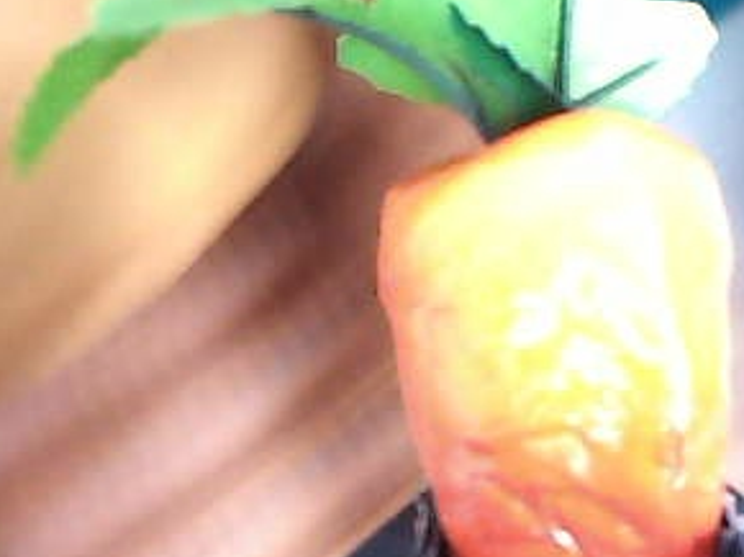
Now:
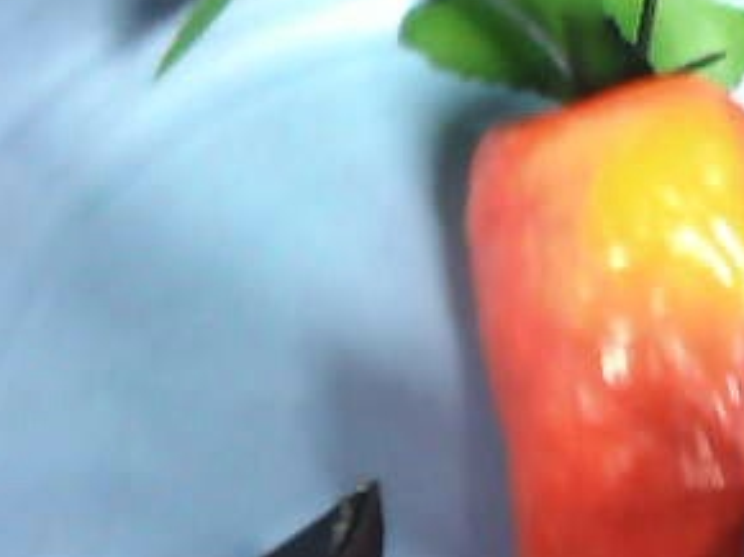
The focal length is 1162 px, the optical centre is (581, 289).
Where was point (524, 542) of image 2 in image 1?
moved
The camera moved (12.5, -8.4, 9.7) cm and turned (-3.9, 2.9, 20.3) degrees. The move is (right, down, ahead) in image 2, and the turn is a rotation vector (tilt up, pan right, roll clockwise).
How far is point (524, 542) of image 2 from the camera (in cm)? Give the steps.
Match in image 1: it moved, so can't triangulate
Depth by eye ~ 14.8 cm
